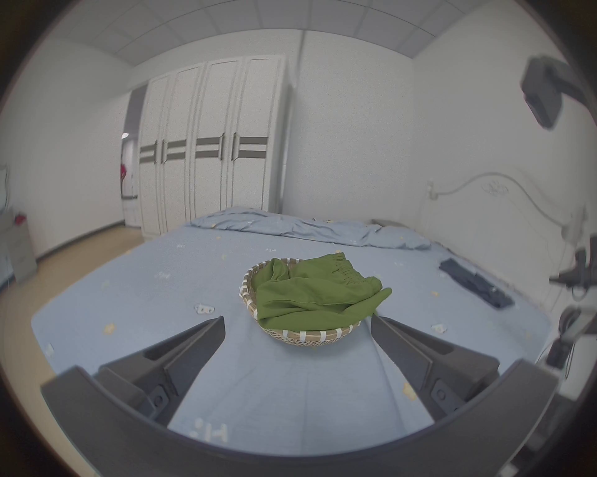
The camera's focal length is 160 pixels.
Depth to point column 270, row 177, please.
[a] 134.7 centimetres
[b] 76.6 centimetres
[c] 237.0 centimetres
a
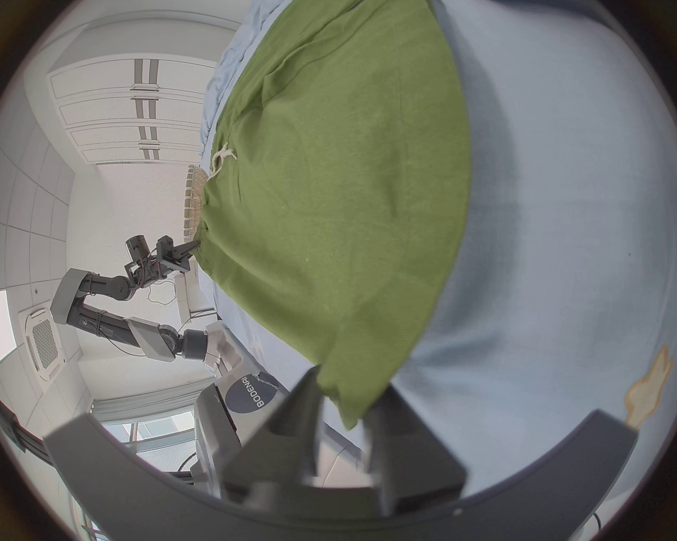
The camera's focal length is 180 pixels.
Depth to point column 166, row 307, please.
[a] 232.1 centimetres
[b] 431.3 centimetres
a
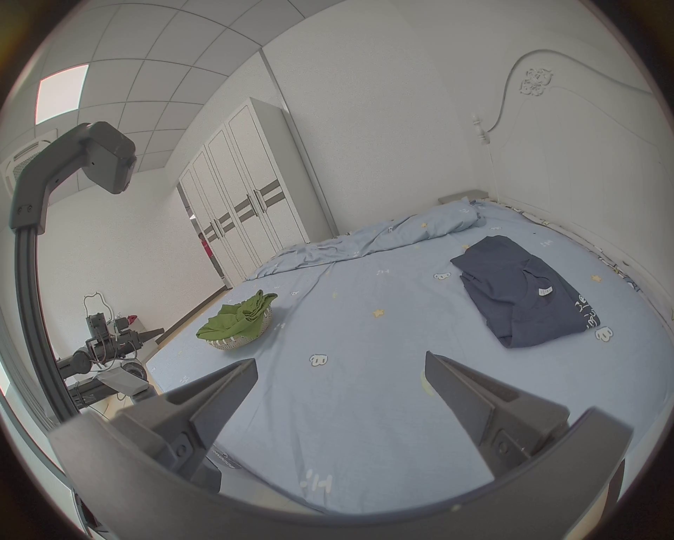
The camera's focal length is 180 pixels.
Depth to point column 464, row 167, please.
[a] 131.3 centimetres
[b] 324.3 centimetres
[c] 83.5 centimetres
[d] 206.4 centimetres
a
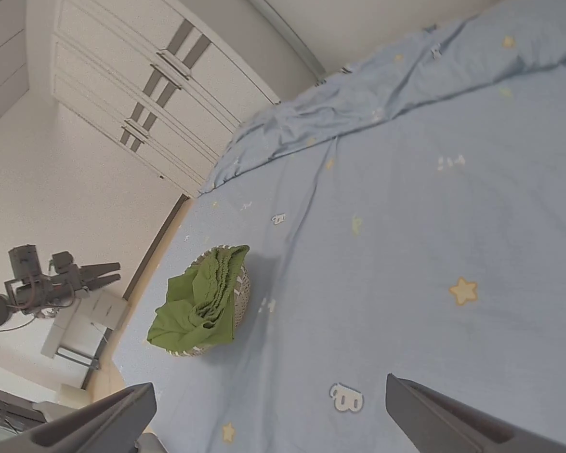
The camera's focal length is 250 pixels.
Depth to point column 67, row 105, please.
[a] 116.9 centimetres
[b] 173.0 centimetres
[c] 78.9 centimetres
b
